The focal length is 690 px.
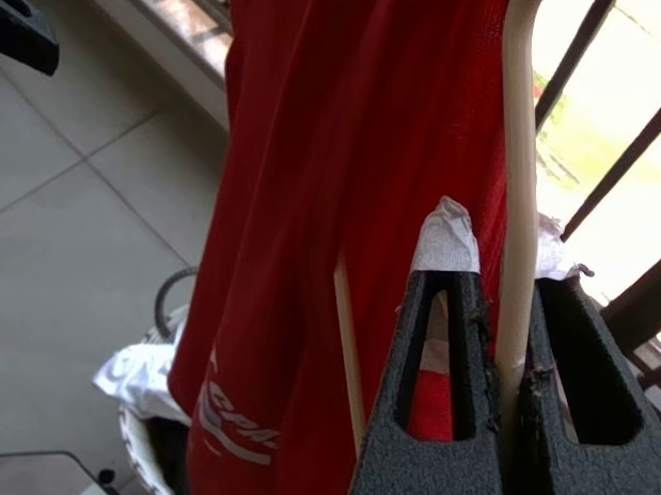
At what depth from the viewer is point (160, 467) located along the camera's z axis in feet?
3.25

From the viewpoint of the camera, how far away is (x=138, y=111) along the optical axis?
1.56 metres

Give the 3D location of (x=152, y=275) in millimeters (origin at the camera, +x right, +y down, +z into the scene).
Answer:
(-339, 55, 1393)

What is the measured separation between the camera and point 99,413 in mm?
1278

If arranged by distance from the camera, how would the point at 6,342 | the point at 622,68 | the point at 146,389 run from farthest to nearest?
the point at 6,342
the point at 146,389
the point at 622,68

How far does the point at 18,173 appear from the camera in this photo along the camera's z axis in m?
1.49

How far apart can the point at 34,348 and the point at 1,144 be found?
456 mm

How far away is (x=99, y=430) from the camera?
1265 millimetres

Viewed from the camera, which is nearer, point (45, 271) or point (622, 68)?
point (622, 68)

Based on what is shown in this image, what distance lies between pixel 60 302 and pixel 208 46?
55.4cm

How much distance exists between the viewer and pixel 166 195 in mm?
1469

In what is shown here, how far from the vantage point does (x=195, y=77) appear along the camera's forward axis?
138.9 cm

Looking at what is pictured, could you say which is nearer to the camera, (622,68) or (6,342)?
(622,68)

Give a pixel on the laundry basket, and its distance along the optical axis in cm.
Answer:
(154, 446), 101.1 cm

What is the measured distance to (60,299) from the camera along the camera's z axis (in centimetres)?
137.1

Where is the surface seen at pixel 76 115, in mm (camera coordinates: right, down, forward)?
(-532, -280, 1552)

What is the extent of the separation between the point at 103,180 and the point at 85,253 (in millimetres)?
164

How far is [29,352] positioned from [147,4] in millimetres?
680
